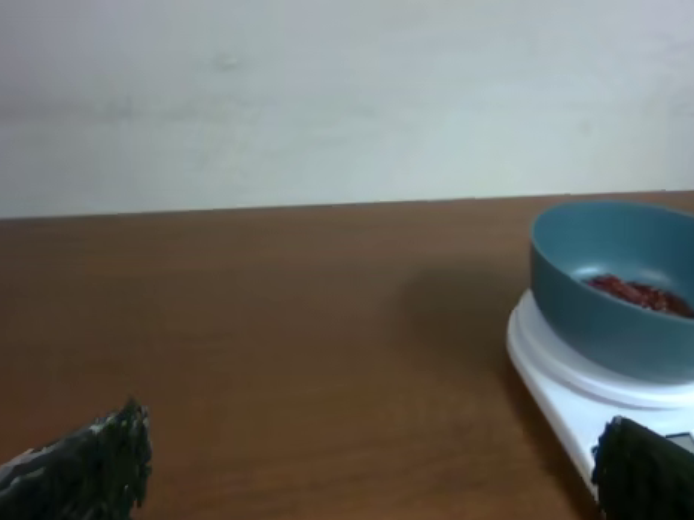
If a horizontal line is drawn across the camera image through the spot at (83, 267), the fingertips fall below it.
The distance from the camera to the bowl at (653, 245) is 15.3 in.
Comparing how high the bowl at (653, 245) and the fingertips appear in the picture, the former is higher.
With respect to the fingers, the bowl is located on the right.
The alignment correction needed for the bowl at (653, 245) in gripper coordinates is 8.6 in to the right and 3.2 in down.
